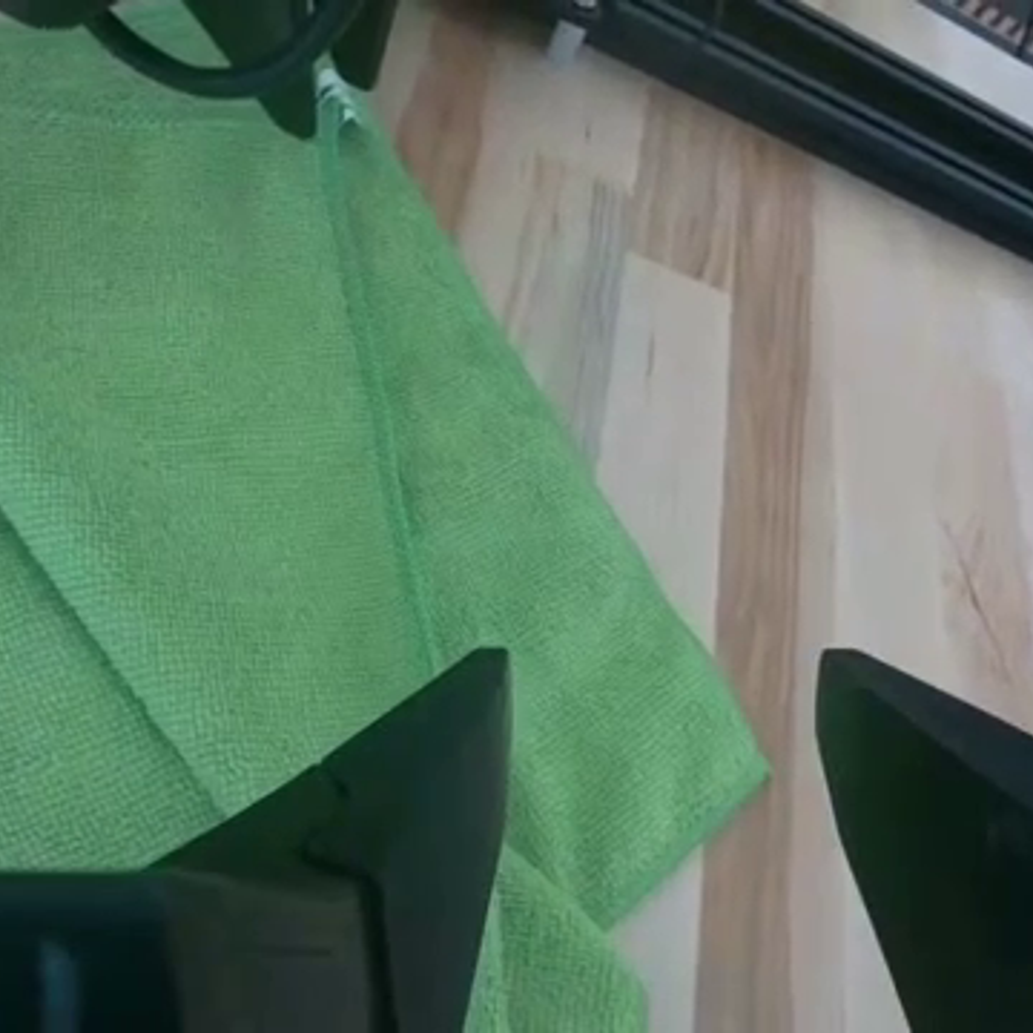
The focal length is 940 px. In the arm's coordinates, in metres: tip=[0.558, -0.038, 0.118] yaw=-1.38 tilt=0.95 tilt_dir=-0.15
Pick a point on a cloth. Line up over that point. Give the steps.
Cloth: pixel (124, 472)
Going straight down, the gripper lands at: (387, 853)
Gap right in the picture ≈ -0.073 m
Gap up in the picture ≈ 0.082 m
Picture right, in the arm's axes = (cos(yaw), sin(yaw)) = (cos(-1.38), sin(-1.38)) = (0.190, -0.982)
Picture up, in the arm's axes = (-sin(yaw), cos(yaw)) = (0.982, 0.190)
Move = gap right * picture right + gap up * picture up = -0.073 * (0.190, -0.982) + 0.082 * (0.982, 0.190) = (0.067, 0.087) m
New position = tip + move = (0.558, -0.038) + (0.067, 0.087) = (0.625, 0.049) m
Length of the move = sqrt(0.067^2 + 0.087^2) = 0.110 m
Lined up before moving (within 0.02 m)? 0.110 >= 0.02, so no
